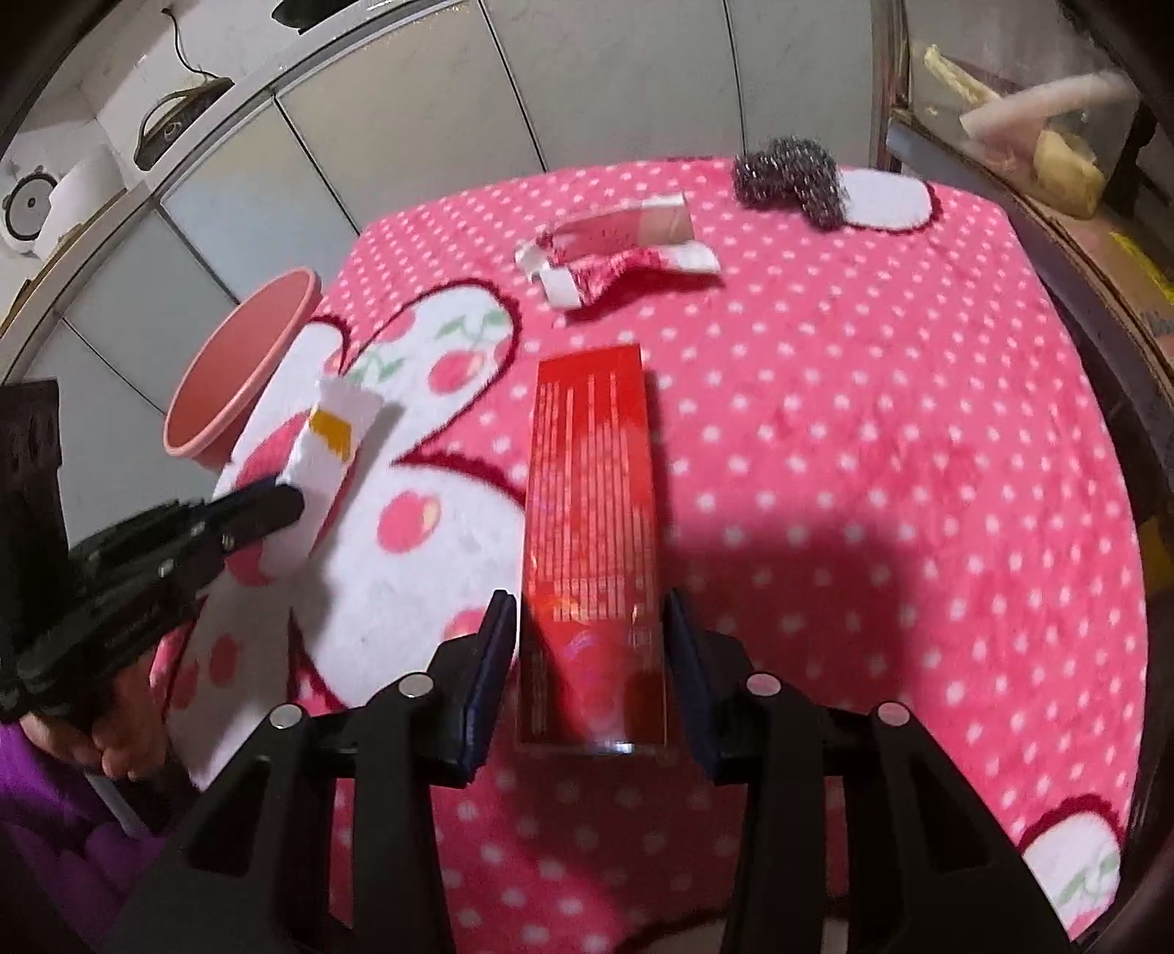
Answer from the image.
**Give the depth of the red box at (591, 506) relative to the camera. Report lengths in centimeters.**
13.0 cm

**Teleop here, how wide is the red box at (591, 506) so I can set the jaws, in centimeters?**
3.8 cm

